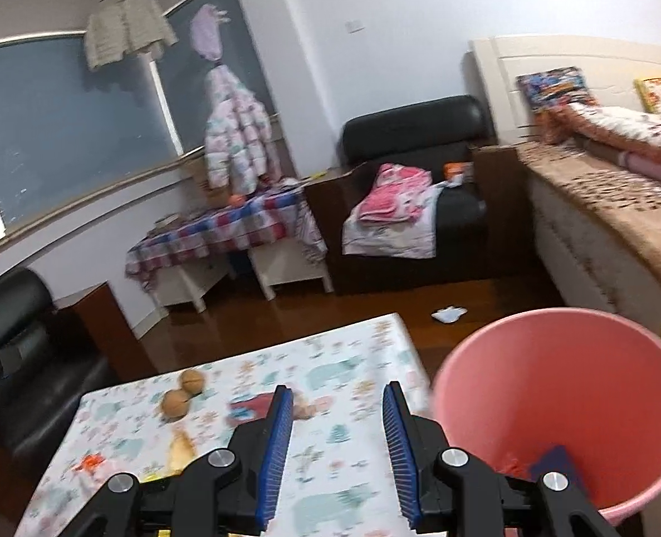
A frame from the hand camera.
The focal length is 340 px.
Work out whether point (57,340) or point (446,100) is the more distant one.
point (446,100)
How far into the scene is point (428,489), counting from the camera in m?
0.06 m
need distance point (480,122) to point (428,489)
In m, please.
1.89 m
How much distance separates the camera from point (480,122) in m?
1.58 m
